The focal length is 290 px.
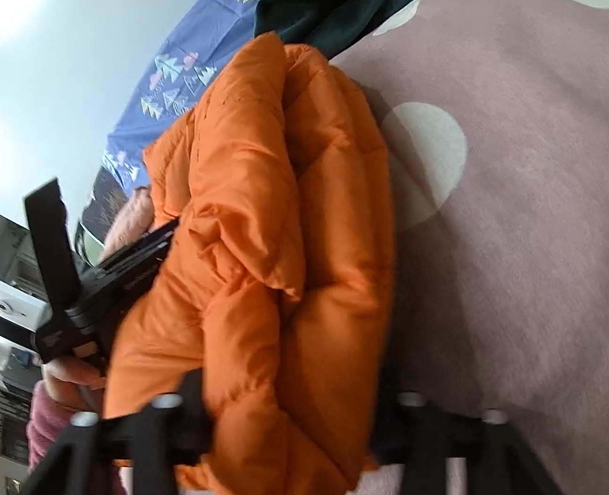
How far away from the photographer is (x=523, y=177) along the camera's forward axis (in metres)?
0.079

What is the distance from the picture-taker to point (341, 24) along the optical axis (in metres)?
0.249

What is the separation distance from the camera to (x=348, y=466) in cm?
6.4

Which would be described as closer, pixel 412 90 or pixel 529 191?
pixel 529 191

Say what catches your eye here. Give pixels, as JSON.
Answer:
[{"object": "jacket", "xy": [275, 247]}]

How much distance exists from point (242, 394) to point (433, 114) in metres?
0.143

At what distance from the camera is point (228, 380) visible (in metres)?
0.072

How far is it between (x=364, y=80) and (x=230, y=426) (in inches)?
8.87

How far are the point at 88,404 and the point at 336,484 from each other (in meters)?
0.233

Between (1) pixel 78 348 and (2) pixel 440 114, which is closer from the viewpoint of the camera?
(2) pixel 440 114

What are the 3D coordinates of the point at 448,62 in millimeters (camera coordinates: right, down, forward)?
(82, -106, 123)

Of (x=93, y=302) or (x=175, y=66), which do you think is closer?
(x=93, y=302)

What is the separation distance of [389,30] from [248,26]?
89.1 centimetres

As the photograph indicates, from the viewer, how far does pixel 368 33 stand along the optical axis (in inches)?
9.74

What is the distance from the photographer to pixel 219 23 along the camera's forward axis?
2.623 ft

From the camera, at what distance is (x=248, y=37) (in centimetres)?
82.4

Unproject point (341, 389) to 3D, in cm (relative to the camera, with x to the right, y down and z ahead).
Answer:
(1.1, 4.0, 7.4)

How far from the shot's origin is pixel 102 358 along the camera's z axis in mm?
170
